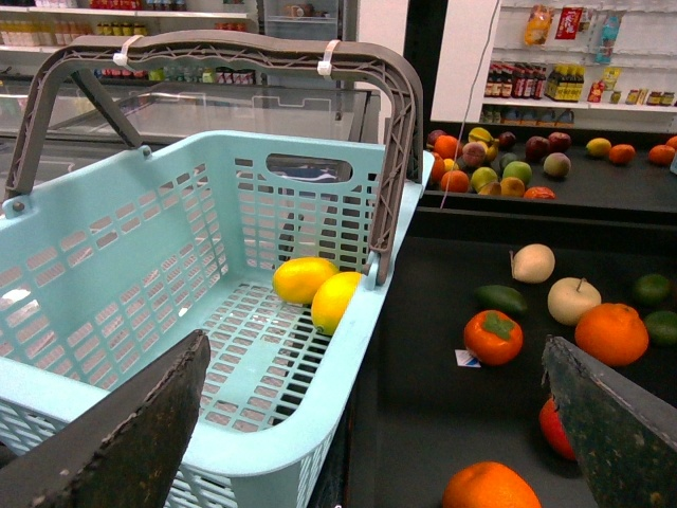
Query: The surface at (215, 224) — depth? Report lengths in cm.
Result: 53.2 centimeters
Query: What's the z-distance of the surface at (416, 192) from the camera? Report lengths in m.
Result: 0.327 meters
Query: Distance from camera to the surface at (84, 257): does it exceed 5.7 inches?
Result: yes
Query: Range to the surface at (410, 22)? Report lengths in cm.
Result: 80.4 centimeters
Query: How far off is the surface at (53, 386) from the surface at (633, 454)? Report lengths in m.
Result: 0.199 meters
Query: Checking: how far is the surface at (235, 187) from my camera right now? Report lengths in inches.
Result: 20.8 inches
